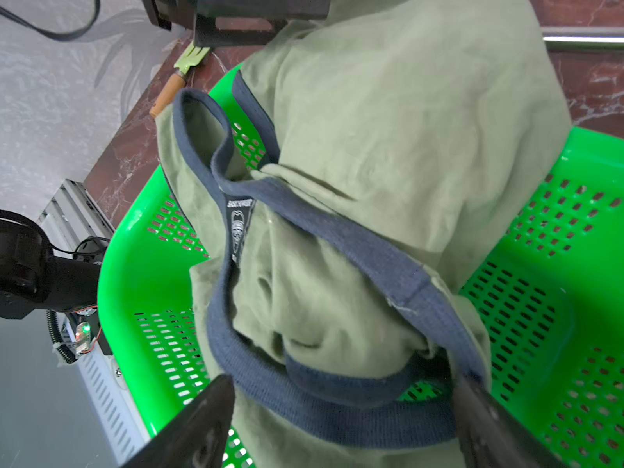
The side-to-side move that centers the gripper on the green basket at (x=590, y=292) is 15.6 cm to the right.
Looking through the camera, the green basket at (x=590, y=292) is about 16.5 cm away.
